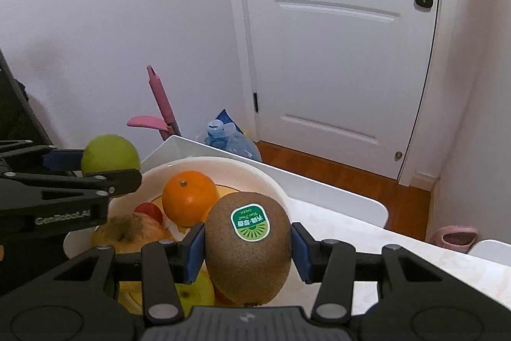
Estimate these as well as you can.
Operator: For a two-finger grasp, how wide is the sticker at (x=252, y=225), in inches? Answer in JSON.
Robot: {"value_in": 0.6}
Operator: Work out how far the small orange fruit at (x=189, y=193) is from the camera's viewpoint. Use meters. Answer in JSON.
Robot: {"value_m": 0.272}
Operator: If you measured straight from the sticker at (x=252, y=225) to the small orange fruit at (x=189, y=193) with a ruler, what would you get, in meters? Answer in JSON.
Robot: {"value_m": 0.158}
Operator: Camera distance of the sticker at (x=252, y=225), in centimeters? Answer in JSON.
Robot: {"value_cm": 12.5}
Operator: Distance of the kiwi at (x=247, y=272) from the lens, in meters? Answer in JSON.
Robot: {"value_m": 0.117}
